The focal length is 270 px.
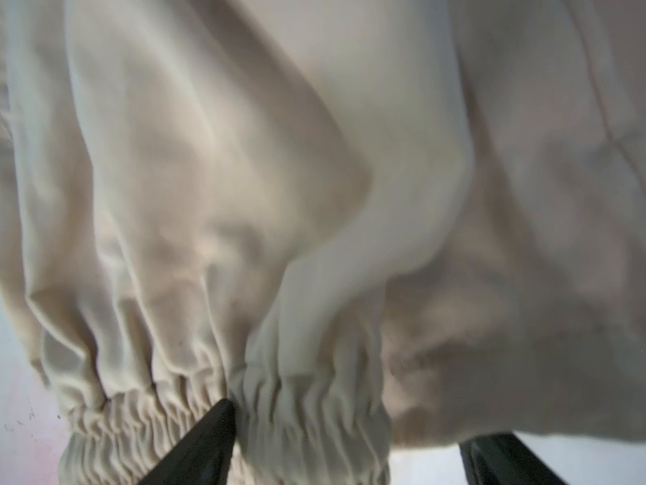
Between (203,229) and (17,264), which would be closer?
(203,229)

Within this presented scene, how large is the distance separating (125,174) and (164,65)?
0.034 meters

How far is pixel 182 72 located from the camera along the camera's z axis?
0.082 m

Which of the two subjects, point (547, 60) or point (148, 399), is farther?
point (148, 399)

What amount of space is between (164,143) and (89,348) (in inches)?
3.14

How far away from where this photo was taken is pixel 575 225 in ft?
0.245

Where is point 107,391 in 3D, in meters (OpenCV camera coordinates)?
(-0.082, 0.053, 0.109)

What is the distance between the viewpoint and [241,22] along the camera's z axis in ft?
0.262

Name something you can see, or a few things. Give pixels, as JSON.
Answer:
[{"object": "waistband", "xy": [308, 403]}]

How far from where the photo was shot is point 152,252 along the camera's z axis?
96mm

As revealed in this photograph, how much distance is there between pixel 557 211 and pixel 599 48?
0.041m

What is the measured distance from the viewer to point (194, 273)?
0.097 metres

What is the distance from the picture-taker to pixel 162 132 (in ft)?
0.301

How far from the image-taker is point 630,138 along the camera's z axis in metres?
0.070

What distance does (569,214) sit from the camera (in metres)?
0.075

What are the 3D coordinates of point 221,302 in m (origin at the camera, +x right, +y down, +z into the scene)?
(-0.032, 0.018, 0.089)

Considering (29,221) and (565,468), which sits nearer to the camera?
(565,468)
